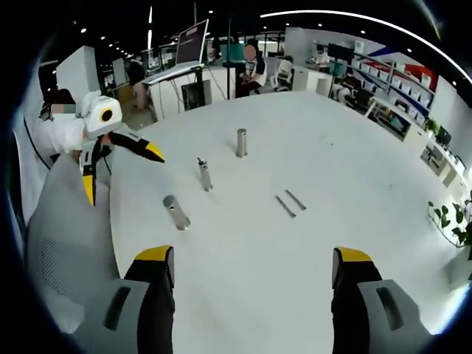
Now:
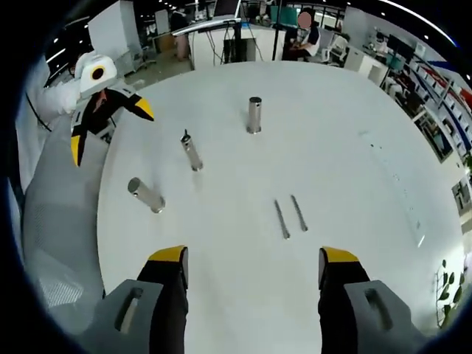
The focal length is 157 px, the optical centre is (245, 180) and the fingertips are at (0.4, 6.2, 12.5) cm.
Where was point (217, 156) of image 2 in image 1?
[220, 179]
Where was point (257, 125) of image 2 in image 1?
[244, 150]
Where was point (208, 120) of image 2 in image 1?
[203, 154]
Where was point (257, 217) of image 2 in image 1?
[267, 210]
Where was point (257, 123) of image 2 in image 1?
[244, 149]
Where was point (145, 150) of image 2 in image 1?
[154, 186]
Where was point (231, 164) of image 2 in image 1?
[234, 180]
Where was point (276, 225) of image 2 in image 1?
[283, 211]
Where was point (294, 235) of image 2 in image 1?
[298, 214]
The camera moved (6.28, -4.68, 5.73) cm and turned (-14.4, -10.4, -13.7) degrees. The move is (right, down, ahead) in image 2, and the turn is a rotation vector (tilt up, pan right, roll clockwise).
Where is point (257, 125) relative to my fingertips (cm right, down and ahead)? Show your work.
Same point in image 1: (244, 150)
Lens distortion: small
Without the rotation = (244, 150) rotated by (14.4, 10.4, 13.7) degrees = (287, 110)
Disparity in x = 287 - 257 = 30 px
Pixels from centre = 287 - 245 = 42 px
Depth = (focal length · move right - pixels from centre · move ahead) / disparity = (157 · 6.28 - 42 · 5.73) / 30 = (985.96 - 240.66) / 30 = 745.3 / 30 = 24.8 cm
Right of the camera ≈ 1.9 cm
Down from the camera ≈ -9.1 cm
From the fingertips = (right, down, depth) - fingertips = (1.9, -9.1, 24.8) - (0.4, 6.2, 12.5) = (1.5, -15.3, 12.3) cm
If I closed now, would that point be between the fingertips? no
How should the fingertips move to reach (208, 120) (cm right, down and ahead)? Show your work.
Same point in image 1: (203, 154)
Lens distortion: small
Without the rotation = (203, 154) rotated by (14.4, 10.4, 13.7) degrees = (243, 106)
Disparity in x = 243 - 208 = 35 px
Pixels from centre = 243 - 245 = -2 px
Depth = (focal length · move right - pixels from centre · move ahead) / disparity = (157 · 6.28 - (-2) · 5.73) / 35 = (985.96 - (-11.46)) / 35 = 997.42 / 35 = 28.5 cm
Right of the camera ≈ -7.3 cm
Down from the camera ≈ -11.7 cm
From the fingertips = (right, down, depth) - fingertips = (-7.3, -11.7, 28.5) - (0.4, 6.2, 12.5) = (-7.7, -17.9, 16.0) cm
If I closed now, would that point be between the fingertips? no
